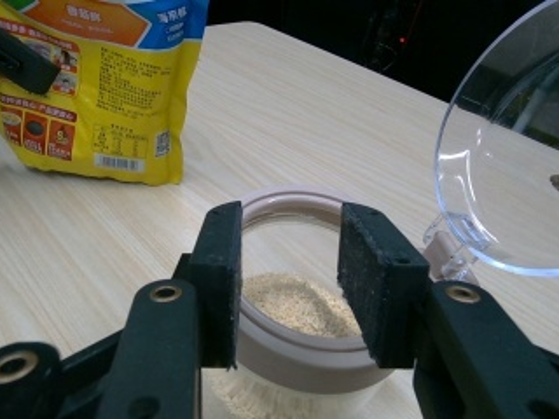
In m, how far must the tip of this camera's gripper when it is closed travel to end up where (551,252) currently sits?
0.08

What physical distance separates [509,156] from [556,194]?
0.76 inches

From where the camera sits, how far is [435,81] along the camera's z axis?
1.87m

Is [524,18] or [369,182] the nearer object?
[524,18]

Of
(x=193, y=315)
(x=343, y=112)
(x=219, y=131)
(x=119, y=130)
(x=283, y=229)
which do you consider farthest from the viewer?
(x=343, y=112)

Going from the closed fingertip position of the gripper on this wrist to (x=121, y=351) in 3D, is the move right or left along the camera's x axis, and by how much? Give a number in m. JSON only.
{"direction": "left", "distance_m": 0.026}

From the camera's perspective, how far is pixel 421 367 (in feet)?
0.24

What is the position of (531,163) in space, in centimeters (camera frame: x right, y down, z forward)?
(8.5, -1.6, 13.2)

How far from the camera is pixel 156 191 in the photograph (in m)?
0.28

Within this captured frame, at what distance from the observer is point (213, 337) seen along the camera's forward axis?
0.242ft

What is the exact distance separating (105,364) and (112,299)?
159 millimetres

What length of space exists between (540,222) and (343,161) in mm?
246

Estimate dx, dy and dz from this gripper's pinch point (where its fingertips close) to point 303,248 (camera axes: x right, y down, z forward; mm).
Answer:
(9, 13, 78)

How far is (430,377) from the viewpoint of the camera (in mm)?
71

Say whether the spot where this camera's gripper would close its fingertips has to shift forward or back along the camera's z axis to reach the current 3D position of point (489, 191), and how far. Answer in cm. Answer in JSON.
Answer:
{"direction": "forward", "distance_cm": 2.3}

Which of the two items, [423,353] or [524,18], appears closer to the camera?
[423,353]

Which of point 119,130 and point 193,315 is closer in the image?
point 193,315

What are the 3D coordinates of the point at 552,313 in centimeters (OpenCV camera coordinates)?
(18.1, 6.9, 26.1)

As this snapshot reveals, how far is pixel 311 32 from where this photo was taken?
1.75m

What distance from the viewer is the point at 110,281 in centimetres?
21.7

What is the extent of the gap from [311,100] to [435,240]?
0.35m

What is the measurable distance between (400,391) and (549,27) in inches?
6.73

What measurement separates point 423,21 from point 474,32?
0.848 ft

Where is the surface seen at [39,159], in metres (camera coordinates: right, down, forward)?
(-0.171, -0.035, 0.260)

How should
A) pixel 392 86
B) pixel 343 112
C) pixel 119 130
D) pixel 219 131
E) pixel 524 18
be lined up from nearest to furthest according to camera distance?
pixel 524 18
pixel 119 130
pixel 219 131
pixel 343 112
pixel 392 86

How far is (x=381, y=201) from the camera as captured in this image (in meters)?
0.33

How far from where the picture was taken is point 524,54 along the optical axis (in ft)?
0.42
